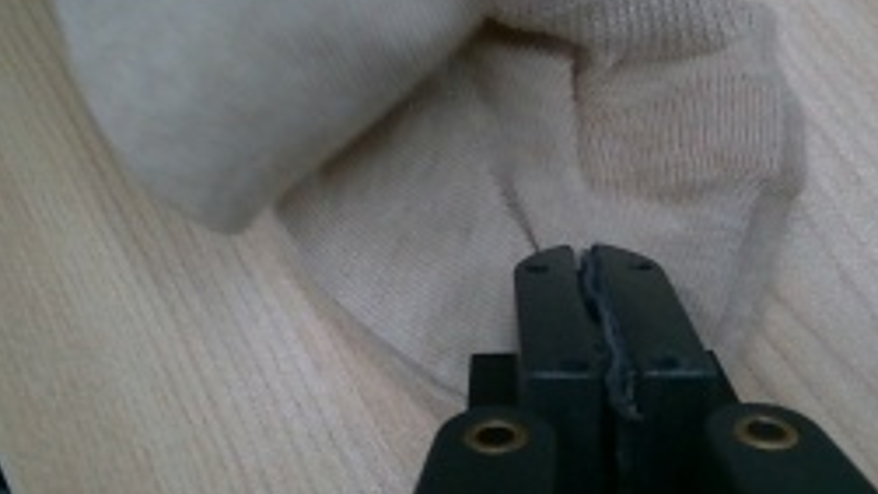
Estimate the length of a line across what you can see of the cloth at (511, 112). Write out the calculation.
Real size ≈ 9.0 cm
Edge pixels: (104, 123), (793, 105)
Size in pixels = √((793 − 104)² + (123 − 105)²) = 689 px
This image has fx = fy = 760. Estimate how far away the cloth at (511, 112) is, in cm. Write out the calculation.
Depth = focal length × real size / size in pixels = 760 × 9.0 / 689 = 9.9 cm
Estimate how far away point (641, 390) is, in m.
0.062
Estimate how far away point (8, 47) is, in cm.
14.3
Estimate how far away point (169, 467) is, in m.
0.117
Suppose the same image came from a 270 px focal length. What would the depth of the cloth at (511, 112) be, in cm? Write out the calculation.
Depth = focal length × real size / size in pixels = 270 × 9.0 / 689 = 3.5 cm
